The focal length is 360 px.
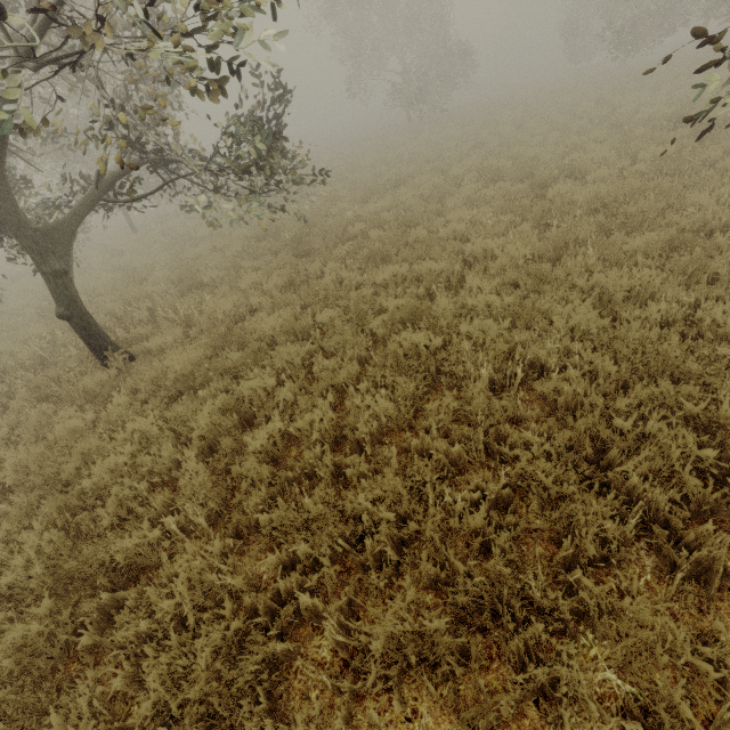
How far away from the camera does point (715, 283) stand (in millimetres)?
4363

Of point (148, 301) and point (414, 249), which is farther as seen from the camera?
point (148, 301)

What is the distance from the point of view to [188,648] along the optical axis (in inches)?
109

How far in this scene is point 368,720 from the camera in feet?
7.51

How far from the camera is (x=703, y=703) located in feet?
6.61

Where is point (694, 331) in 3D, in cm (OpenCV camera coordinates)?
(346, -35, 384)

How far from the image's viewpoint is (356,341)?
221 inches

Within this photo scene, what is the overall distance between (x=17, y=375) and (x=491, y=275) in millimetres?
9033

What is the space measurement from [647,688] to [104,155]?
574 centimetres

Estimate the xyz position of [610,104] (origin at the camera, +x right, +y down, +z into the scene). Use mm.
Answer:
(9854, -10449, 14633)

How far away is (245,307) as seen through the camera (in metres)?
8.18

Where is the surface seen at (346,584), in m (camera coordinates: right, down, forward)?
(-0.16, 1.83, 3.04)

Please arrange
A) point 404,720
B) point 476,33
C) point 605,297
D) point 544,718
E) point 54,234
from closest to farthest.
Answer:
point 544,718 → point 404,720 → point 605,297 → point 54,234 → point 476,33

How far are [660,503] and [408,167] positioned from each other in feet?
50.1

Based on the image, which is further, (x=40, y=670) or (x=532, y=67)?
(x=532, y=67)

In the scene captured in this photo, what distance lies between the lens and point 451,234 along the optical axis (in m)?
8.18

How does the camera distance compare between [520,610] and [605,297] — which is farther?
[605,297]

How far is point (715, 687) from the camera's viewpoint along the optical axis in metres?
2.10

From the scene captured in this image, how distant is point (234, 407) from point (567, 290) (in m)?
4.83

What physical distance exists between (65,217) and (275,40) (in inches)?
202

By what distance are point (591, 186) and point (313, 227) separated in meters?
7.01

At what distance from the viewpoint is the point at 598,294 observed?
4.88 m

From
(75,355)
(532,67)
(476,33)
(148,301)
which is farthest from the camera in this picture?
(476,33)
